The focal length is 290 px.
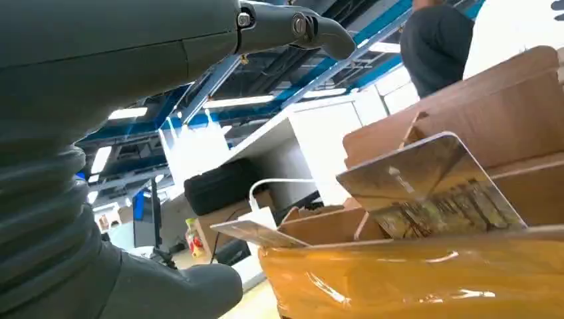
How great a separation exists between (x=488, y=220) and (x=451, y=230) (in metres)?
0.02

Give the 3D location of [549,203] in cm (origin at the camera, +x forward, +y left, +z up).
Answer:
(11.3, -10.3, -1.5)

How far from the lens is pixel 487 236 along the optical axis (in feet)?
0.34

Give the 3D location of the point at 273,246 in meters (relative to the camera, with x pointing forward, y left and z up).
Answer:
(0.217, 0.012, -0.062)

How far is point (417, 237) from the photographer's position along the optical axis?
0.12 m

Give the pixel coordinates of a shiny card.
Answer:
(433, 189)

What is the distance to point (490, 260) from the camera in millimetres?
107

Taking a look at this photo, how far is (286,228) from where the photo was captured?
0.808 ft

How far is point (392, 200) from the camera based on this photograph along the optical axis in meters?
0.12

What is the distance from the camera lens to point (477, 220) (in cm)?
10.2

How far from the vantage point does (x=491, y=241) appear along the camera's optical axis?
0.10 meters

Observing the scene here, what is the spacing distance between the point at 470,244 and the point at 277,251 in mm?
132

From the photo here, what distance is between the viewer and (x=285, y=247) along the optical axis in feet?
0.68
